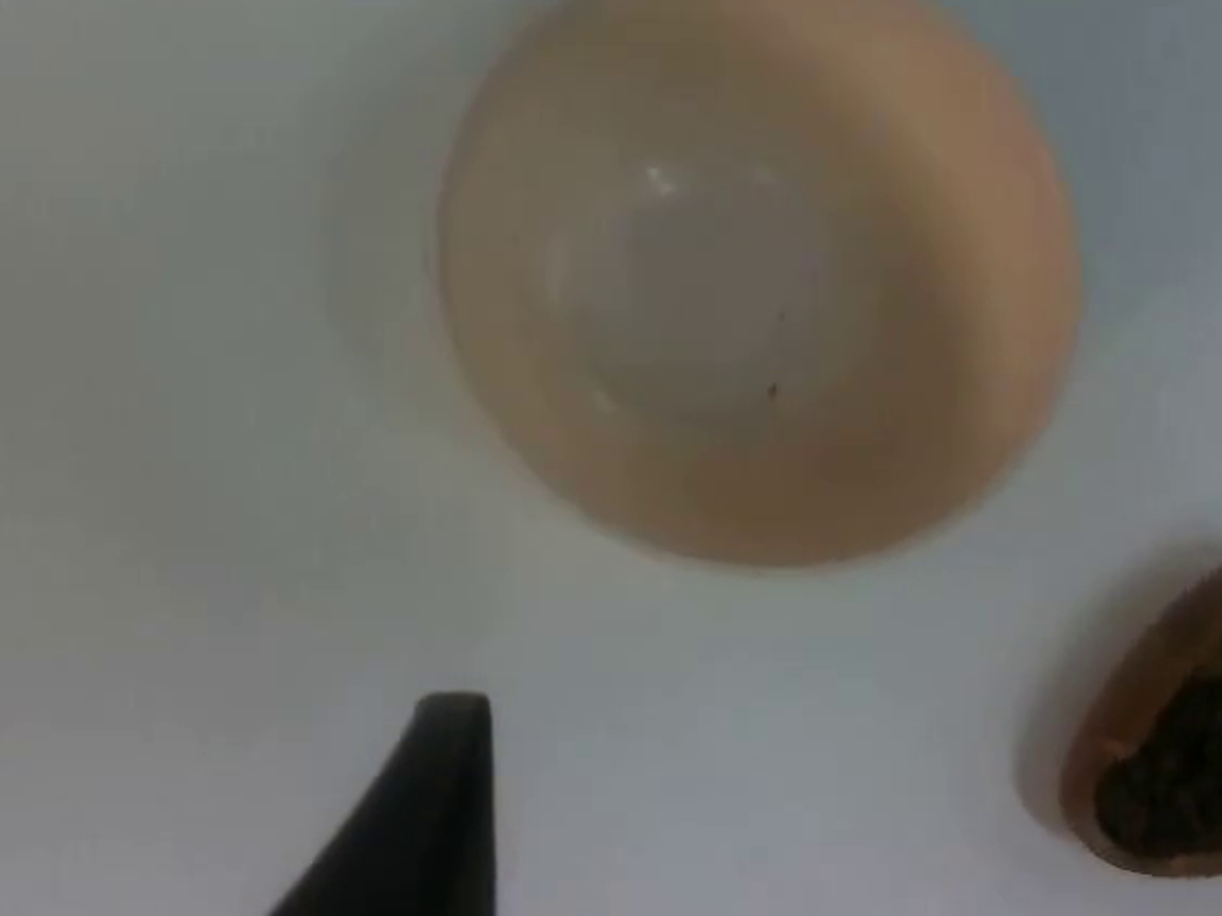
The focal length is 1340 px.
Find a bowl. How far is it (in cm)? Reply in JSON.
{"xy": [764, 283], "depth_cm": 36.2}
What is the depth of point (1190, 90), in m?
0.385
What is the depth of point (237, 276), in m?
0.346
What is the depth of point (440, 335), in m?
0.350
